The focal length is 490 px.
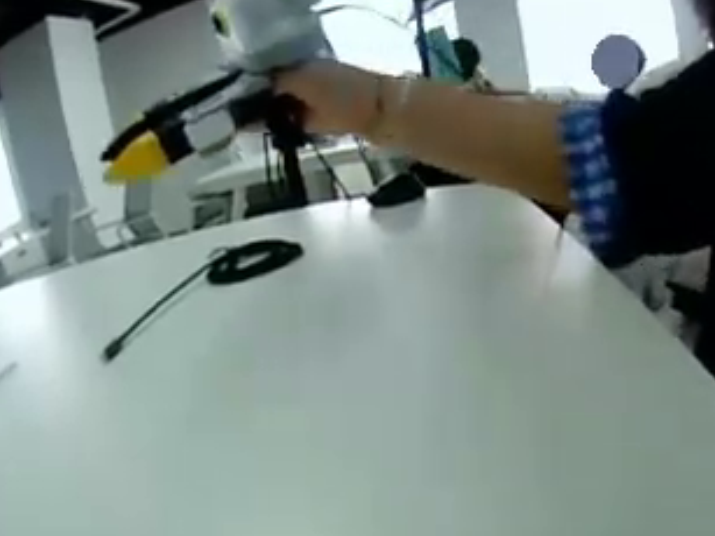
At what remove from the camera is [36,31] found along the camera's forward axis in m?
3.48

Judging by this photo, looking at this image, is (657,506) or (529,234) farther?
(529,234)

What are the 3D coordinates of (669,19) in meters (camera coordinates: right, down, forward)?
(3.224, -2.934, 4.068)

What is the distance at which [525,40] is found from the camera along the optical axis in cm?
445.2

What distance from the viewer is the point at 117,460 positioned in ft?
0.75

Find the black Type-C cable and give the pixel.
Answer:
[224, 271]

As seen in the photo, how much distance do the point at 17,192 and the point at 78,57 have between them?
4.695 ft

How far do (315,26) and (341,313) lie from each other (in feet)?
0.70

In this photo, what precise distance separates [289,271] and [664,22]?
222.13 inches

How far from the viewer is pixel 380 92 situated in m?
0.36

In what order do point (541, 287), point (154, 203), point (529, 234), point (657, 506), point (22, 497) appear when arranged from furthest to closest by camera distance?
point (154, 203) → point (529, 234) → point (541, 287) → point (22, 497) → point (657, 506)

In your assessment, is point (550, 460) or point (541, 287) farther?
point (541, 287)

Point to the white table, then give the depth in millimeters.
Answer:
(404,399), 236 millimeters

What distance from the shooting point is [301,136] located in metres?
0.39

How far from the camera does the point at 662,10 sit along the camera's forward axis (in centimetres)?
404.8

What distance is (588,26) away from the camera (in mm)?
4260

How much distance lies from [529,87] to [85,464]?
5.17 m

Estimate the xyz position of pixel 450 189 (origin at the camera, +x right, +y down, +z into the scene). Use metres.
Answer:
(0.142, -0.124, 0.752)

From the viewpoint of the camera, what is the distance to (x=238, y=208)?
2.39 meters
